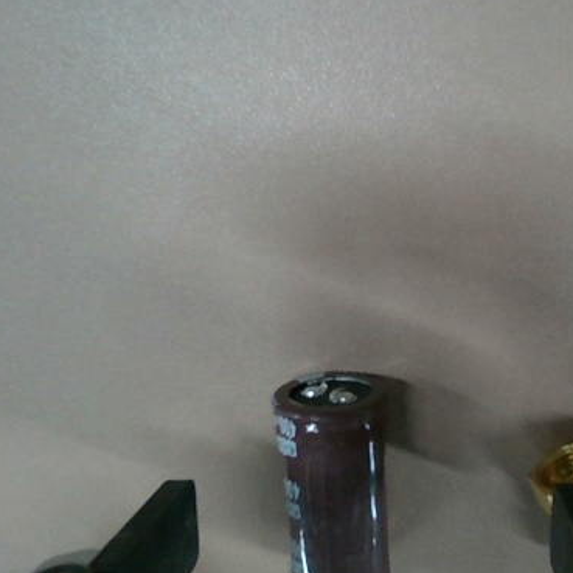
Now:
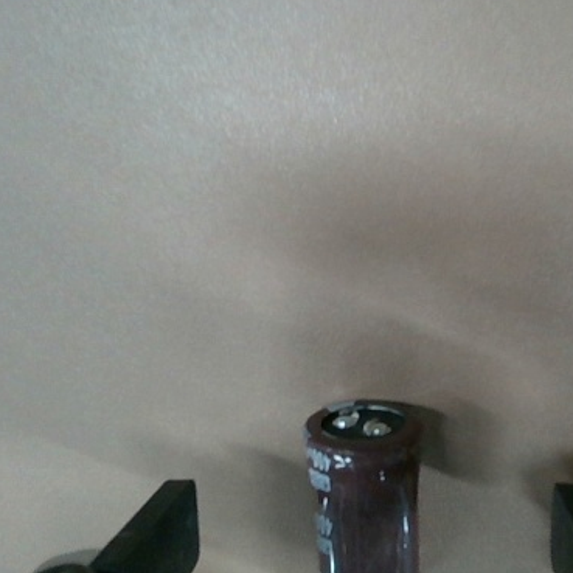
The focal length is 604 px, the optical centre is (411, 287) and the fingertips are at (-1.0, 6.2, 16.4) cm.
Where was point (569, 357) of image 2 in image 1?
[534, 328]
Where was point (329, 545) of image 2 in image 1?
[298, 509]
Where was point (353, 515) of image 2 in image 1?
[319, 479]
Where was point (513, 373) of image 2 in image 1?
[478, 343]
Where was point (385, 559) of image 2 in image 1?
[353, 523]
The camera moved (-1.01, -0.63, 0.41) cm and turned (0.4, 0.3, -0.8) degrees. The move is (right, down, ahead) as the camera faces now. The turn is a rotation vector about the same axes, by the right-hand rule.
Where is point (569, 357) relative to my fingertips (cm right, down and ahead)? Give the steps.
In image 1: (534, 328)
Lens distortion: small
Without the rotation = (534, 328) rotated by (-0.4, -0.3, 0.8) degrees = (530, 334)
Shift in x = 530 − 569 = -39 px
Pixels from centre = 530 − 411 = 119 px
Depth = (focal length × move right − pixels from centre × move ahead) ÷ shift = (604 × (-1.01) − 119 × 0.41) ÷ (-39) = (-610.04 − 48.79) ÷ (-39) = -658.83 ÷ (-39) = 16.9 cm
Right of the camera = (x − centre x) × depth ÷ focal length = (569 − 411) × 16.9 ÷ 604 = 4.4 cm
Down from the camera = (y − centre y) × depth ÷ focal length = (357 − 287) × 16.9 ÷ 604 = 2.0 cm
From the fingertips = (right, down, depth) − fingertips = (4.4, 2.0, 16.9) − (-1.0, 6.2, 16.4) = (5.4, -4.2, 0.5) cm
Would the fingertips close on that exact spot? no
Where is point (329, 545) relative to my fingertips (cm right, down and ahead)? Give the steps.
In image 1: (298, 509)
Lens distortion: small
Without the rotation = (298, 509) rotated by (-0.4, -0.3, 0.8) degrees = (291, 512)
Shift in x = 291 − 329 = -38 px
Pixels from centre = 291 − 411 = -120 px
Depth = (focal length × move right − pixels from centre × move ahead) ÷ shift = (604 × (-1.01) − (-120) × 0.41) ÷ (-38) = (-610.04 − (-49.2)) ÷ (-38) = -560.84 ÷ (-38) = 14.8 cm
Right of the camera = (x − centre x) × depth ÷ focal length = (329 − 411) × 14.8 ÷ 604 = -2.0 cm
Down from the camera = (y − centre y) × depth ÷ focal length = (545 − 287) × 14.8 ÷ 604 = 6.3 cm
From the fingertips = (right, down, depth) − fingertips = (-2.0, 6.3, 14.8) − (-1.0, 6.2, 16.4) = (-1.0, 0.1, -1.6) cm
Would the fingertips close on that exact spot? yes
